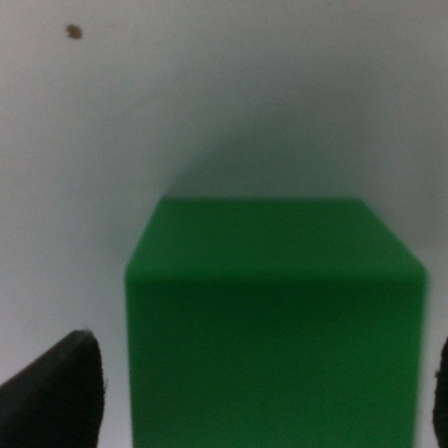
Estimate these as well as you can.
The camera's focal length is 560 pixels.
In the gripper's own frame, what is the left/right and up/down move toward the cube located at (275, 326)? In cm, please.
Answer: 0.0 centimeters right and 1.5 centimeters up to line up with the cube located at (275, 326).
